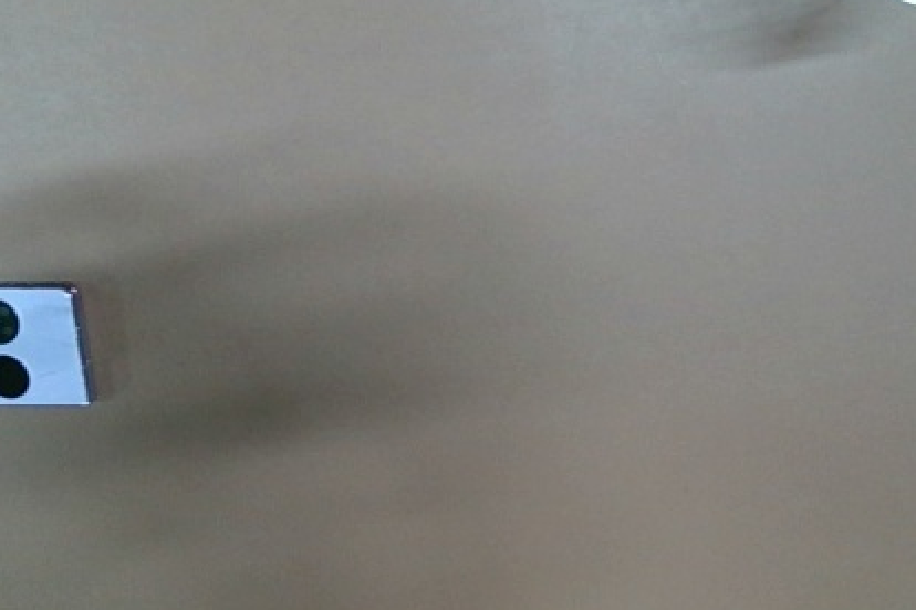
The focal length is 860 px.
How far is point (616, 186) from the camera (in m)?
0.55
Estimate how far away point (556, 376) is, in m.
0.59
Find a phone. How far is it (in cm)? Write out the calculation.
Location: (25, 323)
Edges: (20, 283), (36, 405)
Apparent size = sqrt((36 - 20)**2 + (405 - 283)**2) = 123 px
Actual size ~ 8.6 cm
Distance = focal length * actual size / apparent size = 860 * 8.6 / 123 = 60.1 cm
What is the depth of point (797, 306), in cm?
57.1
